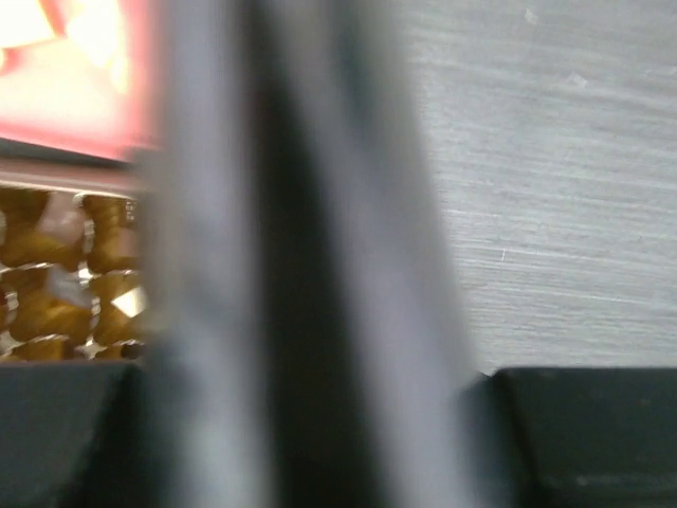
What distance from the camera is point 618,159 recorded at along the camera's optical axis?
0.866ft

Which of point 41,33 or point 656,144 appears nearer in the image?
point 41,33

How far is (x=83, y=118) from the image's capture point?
8.77 inches

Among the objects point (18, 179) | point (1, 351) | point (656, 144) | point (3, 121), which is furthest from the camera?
point (656, 144)

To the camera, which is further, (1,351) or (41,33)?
(1,351)

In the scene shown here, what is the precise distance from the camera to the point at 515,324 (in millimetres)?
299

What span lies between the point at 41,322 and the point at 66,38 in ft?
0.52

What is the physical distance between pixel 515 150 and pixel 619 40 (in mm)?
83

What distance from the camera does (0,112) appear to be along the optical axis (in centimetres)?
21.8

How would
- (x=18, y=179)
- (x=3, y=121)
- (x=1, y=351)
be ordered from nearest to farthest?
(x=18, y=179) < (x=3, y=121) < (x=1, y=351)

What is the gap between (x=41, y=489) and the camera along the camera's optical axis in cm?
2.9

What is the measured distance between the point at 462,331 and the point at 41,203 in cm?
27.2

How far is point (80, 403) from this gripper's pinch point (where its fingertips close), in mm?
118

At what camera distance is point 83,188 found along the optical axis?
0.615 ft

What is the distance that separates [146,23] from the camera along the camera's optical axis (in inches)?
7.86

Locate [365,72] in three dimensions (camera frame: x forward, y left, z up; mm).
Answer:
(232, -14, 102)

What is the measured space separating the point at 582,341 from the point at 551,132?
0.16m

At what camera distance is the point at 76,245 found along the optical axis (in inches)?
8.94

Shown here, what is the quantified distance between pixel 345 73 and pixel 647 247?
0.789 ft

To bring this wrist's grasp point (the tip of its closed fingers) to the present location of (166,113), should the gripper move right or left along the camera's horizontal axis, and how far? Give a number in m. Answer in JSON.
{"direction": "left", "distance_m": 0.084}

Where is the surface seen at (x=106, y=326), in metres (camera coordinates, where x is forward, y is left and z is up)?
(0.243, 0.138, -0.043)

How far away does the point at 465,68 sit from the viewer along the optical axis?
236 mm

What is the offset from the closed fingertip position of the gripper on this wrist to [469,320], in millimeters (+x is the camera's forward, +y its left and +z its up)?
(145, -95, -29)

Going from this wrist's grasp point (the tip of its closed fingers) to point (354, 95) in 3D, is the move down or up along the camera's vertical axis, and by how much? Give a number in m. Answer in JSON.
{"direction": "up", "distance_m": 0.108}

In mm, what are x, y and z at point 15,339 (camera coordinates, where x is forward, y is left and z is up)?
(246, 195, -51)

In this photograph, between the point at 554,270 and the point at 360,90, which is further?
the point at 554,270
